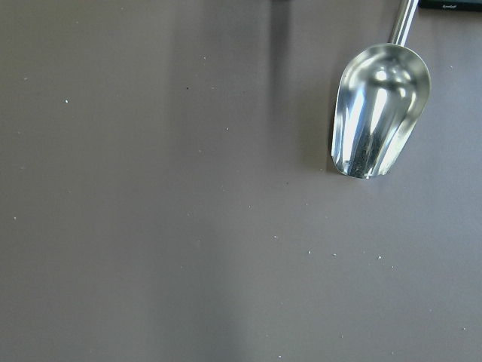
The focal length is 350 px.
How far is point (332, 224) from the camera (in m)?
0.403
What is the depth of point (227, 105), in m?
0.419
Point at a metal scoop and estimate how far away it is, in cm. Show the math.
Location: (384, 90)
Endpoints: (345, 68), (422, 109)
Size in the image = √((422 − 345)² + (109 − 68)²) = 87 px
Physical size ≈ 9.5 cm
Distance from the camera = focal length × physical size / size in the image = 350 × 9.5 / 87 = 38.2 cm
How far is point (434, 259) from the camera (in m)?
0.396
